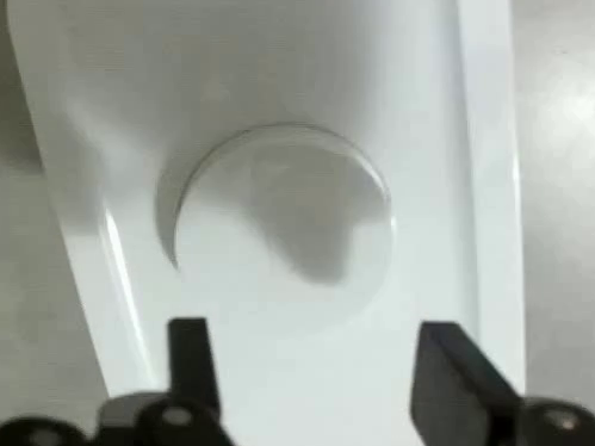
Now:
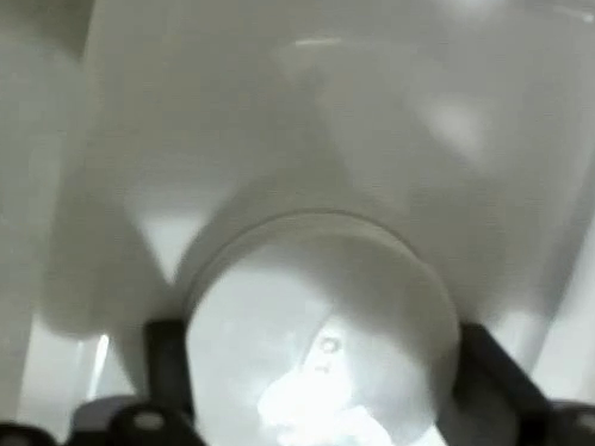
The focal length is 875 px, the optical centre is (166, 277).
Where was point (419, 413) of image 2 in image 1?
moved
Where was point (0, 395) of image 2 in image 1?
out of view
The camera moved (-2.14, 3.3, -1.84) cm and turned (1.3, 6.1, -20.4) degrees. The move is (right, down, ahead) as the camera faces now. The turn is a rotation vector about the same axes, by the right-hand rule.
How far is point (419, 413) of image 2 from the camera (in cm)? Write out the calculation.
Match in image 1: it moved, so can't triangulate
Estimated depth ≈ 16.3 cm
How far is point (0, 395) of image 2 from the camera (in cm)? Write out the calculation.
Match in image 1: out of view, so can't triangulate
Estimated depth ≈ 47.4 cm
